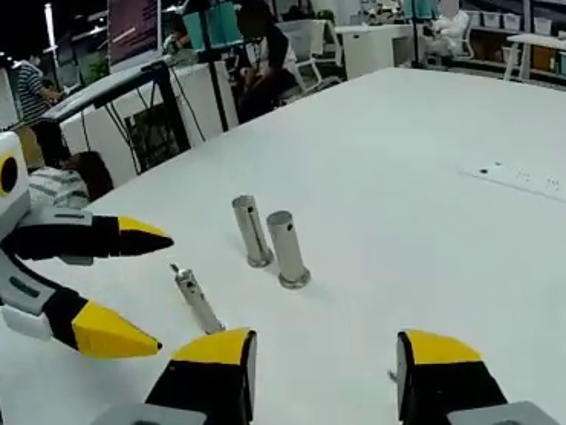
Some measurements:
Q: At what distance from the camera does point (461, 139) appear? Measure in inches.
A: 17.1 inches
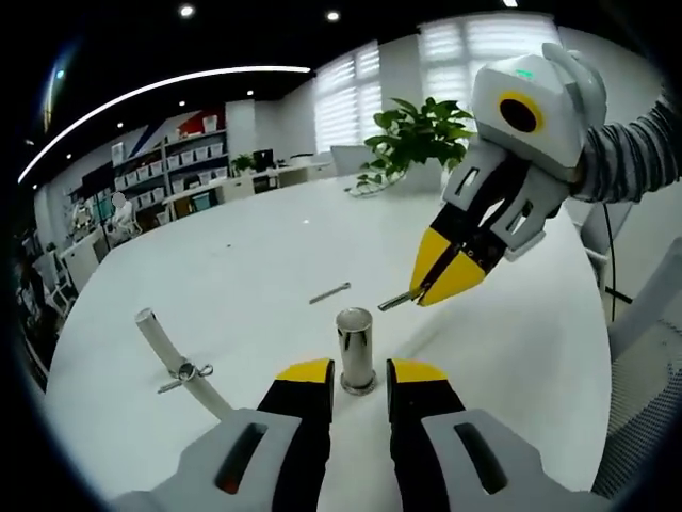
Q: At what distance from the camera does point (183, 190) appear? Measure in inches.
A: 138.3 inches
